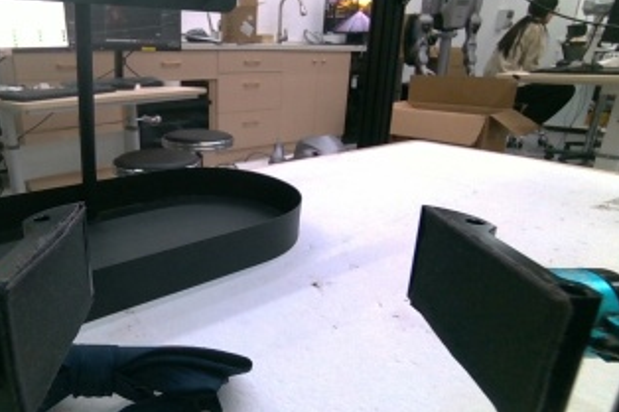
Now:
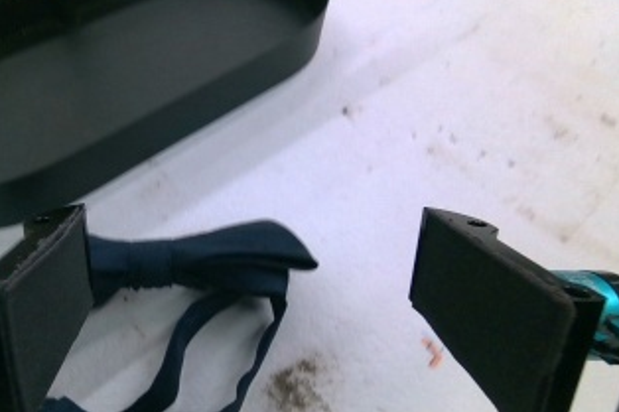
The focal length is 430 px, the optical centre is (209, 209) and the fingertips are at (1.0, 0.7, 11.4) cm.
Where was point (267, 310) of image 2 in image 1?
out of view
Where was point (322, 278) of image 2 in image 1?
out of view
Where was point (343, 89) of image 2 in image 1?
[316, 270]
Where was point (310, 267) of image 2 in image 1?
[245, 367]
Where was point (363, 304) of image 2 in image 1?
out of view
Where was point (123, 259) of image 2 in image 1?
[69, 358]
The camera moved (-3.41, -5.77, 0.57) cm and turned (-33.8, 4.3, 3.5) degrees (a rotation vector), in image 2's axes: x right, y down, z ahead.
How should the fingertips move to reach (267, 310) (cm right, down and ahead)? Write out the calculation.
In image 1: out of view, so can't triangulate
Depth ≈ 17.4 cm
Right of the camera = (x − centre x) × depth / focal length = (267 − 209) × 17.4 / 430 = 2.3 cm
Down from the camera = (y − centre y) × depth / focal length = (310 − 209) × 17.4 / 430 = 4.1 cm
From the fingertips = (right, down, depth) − fingertips = (2.3, 4.1, 17.4) − (1.0, 0.7, 11.4) = (1.3, 3.4, 6.0) cm
Would closing now pinch that exact spot? no
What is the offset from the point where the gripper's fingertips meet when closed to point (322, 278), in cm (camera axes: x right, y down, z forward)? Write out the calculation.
In image 1: out of view, so can't triangulate
Depth ≈ 18.3 cm
Right of the camera = (x − centre x) × depth / focal length = (322 − 209) × 18.3 / 430 = 4.8 cm
Down from the camera = (y − centre y) × depth / focal length = (278 − 209) × 18.3 / 430 = 2.9 cm
From the fingertips = (right, down, depth) − fingertips = (4.8, 2.9, 18.3) − (1.0, 0.7, 11.4) = (3.8, 2.2, 6.9) cm
Would closing now pinch that exact spot? no
